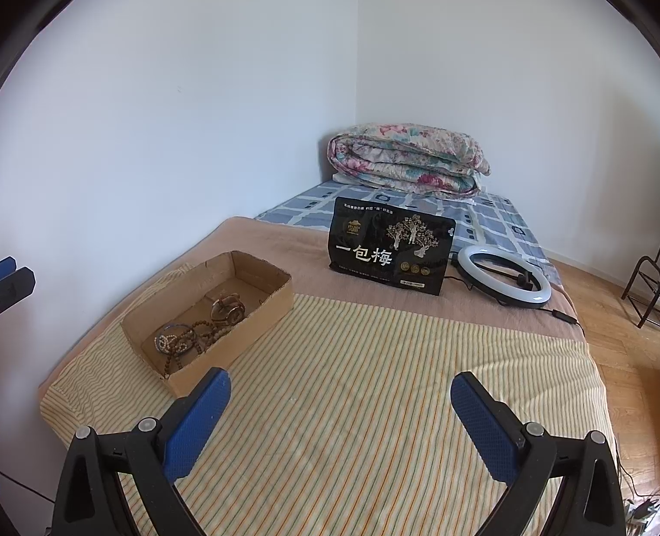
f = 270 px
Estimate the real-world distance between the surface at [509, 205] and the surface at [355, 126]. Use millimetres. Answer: 904 mm
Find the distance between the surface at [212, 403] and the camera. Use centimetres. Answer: 8.5 cm
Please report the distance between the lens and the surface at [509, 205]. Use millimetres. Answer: 1177 mm
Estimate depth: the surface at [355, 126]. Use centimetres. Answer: 111.7 cm
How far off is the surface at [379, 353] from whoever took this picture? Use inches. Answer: 14.4 in
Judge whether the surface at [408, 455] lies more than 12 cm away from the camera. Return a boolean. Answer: true
